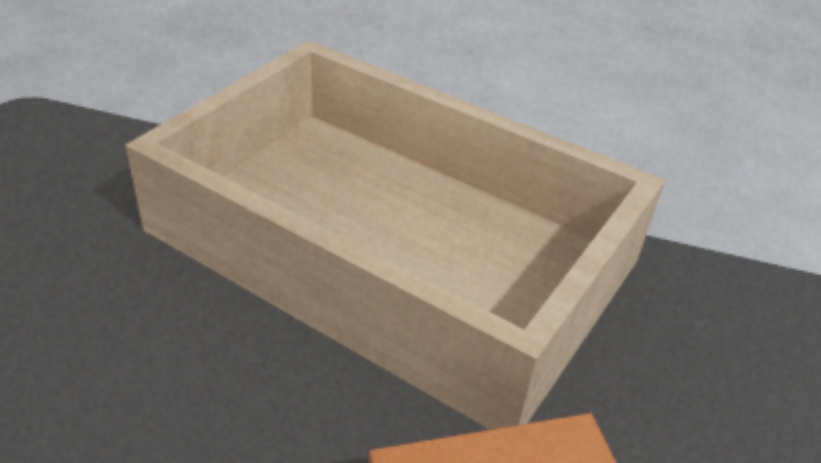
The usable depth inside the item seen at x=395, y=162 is 1.3 inches.
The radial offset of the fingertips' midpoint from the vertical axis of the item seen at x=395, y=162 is 6.4 inches.
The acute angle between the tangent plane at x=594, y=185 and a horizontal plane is 90°.
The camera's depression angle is 41°.
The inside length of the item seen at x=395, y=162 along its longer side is 6.2 inches.
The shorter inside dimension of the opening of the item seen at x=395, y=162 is 3.7 inches.
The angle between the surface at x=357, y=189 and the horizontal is 0°.
